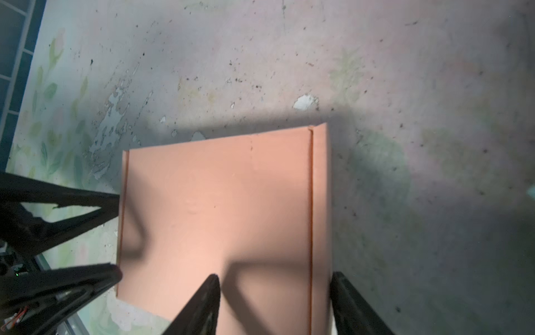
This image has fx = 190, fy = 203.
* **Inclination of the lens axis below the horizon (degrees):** 64
